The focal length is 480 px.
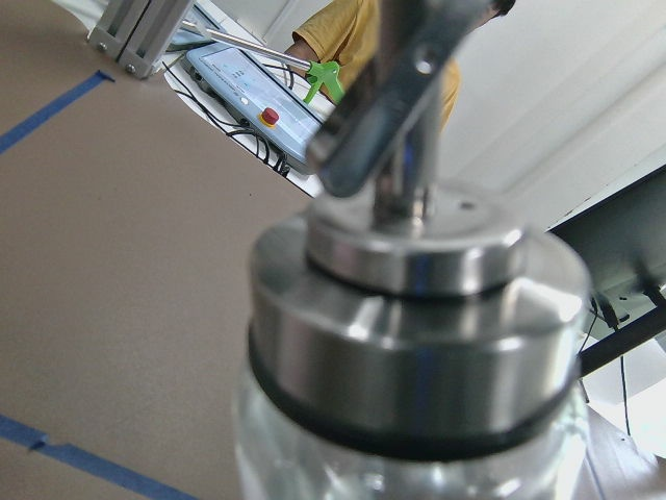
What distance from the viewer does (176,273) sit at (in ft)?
1.270

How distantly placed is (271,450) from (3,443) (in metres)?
0.136

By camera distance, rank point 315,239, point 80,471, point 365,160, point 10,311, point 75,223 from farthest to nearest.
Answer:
1. point 75,223
2. point 10,311
3. point 80,471
4. point 315,239
5. point 365,160

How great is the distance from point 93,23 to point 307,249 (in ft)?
1.526

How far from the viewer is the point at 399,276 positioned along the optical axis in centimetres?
18.5

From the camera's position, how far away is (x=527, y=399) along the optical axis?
206 millimetres

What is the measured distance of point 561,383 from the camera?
0.234 metres

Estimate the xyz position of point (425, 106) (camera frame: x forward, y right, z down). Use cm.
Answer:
(16.2, 3.1, -4.8)

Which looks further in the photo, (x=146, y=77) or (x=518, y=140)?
(x=518, y=140)

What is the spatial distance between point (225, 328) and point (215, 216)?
0.421 feet

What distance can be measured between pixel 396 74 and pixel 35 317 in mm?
261

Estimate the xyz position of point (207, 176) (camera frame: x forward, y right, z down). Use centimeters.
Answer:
(49.8, -13.1, -7.4)

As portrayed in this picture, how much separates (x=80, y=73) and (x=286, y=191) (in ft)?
0.806

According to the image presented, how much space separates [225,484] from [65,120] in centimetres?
32.2

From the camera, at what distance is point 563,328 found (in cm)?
22.6

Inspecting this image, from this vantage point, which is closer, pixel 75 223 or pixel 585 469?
pixel 75 223

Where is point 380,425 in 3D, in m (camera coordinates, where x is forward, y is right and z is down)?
(0.184, 0.018, 0.068)

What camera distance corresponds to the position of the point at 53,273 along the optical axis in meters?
0.315

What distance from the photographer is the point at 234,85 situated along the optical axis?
0.850 m

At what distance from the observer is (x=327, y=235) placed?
0.644 ft

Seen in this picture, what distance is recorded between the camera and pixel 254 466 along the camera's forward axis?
234 millimetres

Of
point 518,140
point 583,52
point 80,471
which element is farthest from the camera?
point 518,140
